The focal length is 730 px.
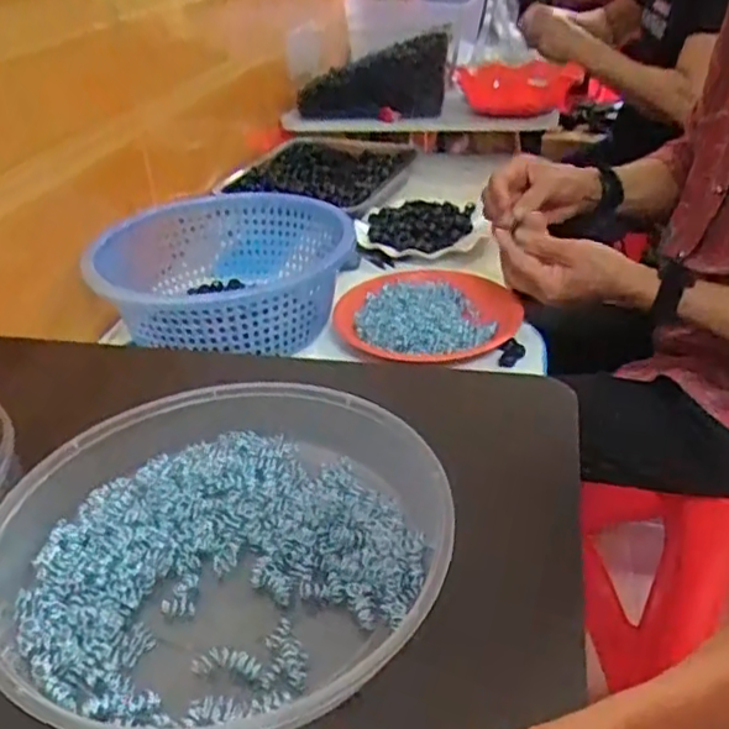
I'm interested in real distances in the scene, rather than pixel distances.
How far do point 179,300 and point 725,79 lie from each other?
52.8 cm

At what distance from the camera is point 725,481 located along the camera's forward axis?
81.1 cm

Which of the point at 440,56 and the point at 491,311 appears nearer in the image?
the point at 491,311

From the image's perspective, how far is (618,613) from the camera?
3.205 ft

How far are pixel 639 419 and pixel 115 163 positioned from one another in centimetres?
70.5

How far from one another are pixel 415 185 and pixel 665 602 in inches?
30.02

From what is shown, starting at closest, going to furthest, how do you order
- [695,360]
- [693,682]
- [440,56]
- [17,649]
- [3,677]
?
[693,682] → [3,677] → [17,649] → [695,360] → [440,56]

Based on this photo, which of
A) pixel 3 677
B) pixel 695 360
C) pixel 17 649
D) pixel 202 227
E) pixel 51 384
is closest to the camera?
pixel 3 677

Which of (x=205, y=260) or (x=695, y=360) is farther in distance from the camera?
(x=205, y=260)

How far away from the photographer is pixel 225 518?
16.10 inches

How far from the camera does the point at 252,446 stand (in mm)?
464

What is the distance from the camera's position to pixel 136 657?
341mm

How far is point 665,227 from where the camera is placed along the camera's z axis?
90.5 cm

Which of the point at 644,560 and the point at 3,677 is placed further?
the point at 644,560

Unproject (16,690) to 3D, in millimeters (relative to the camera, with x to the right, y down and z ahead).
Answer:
(-139, 131, 294)

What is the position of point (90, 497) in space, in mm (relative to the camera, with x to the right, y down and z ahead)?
(-161, 78, 431)

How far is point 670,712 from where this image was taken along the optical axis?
10.30 inches

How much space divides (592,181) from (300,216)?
342 mm

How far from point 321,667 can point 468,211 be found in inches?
32.50

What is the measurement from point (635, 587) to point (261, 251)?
0.983 meters

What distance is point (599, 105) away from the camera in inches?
71.17

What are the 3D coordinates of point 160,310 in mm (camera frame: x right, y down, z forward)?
(-191, -50, 686)

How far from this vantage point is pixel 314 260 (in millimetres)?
910
